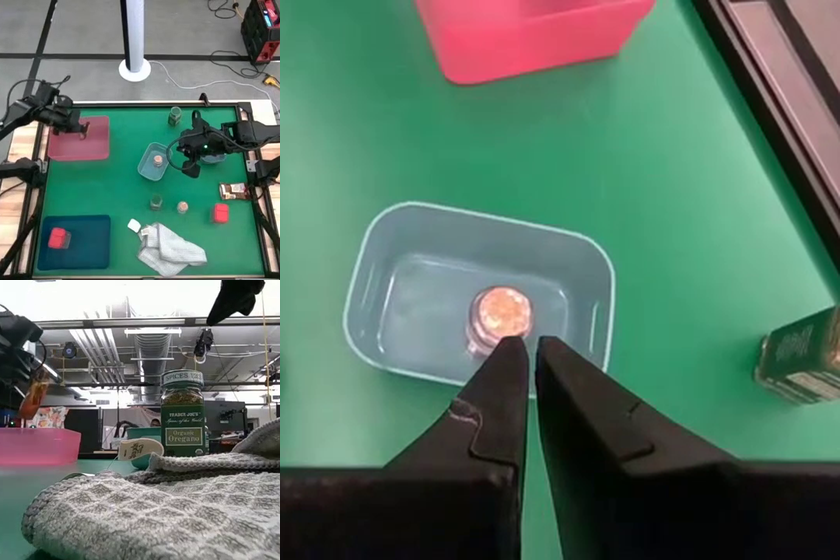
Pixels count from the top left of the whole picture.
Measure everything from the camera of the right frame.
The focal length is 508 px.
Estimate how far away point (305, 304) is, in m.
0.350
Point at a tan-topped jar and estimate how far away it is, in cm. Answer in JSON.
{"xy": [503, 311], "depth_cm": 29.7}
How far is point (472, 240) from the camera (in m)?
0.342
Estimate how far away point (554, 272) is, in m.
0.357
